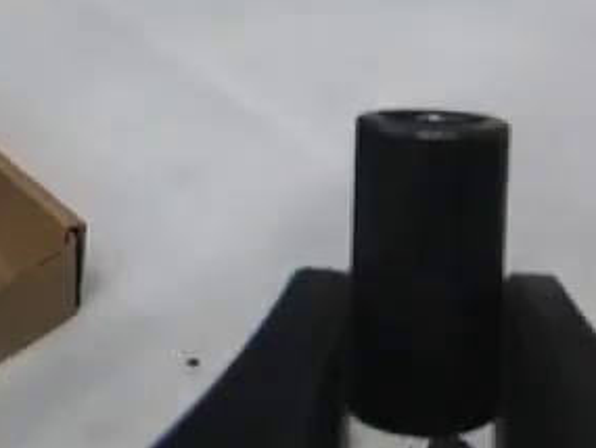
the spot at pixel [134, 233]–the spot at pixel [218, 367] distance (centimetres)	7.5
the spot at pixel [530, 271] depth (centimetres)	43.2
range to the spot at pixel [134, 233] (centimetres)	43.0
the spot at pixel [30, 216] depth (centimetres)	38.9
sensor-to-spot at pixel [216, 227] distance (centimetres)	43.5
